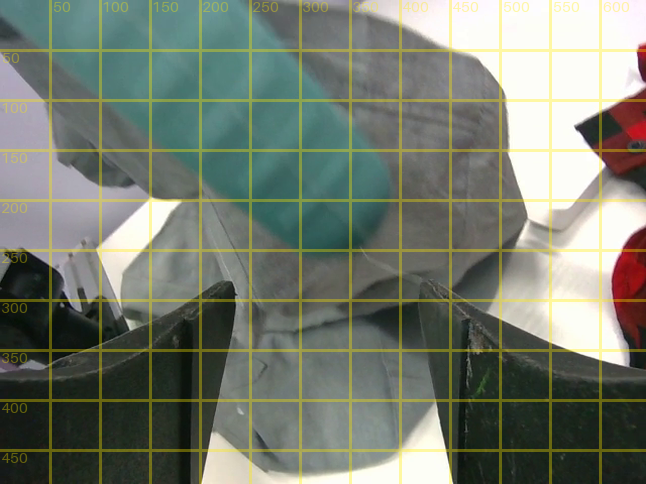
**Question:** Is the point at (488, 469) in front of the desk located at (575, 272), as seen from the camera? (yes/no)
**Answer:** yes

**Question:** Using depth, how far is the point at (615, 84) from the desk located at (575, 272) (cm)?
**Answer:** 20.9 cm

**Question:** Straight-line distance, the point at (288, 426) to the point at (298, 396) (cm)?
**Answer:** 2.3 cm

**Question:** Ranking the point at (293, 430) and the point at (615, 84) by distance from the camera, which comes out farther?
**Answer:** the point at (615, 84)

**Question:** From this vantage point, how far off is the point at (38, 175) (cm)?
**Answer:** 60.5 cm

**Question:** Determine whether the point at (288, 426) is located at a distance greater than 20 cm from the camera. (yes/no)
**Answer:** yes

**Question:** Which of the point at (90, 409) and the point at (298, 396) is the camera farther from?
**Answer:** the point at (298, 396)

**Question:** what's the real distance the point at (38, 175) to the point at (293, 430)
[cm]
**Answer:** 58.1 cm

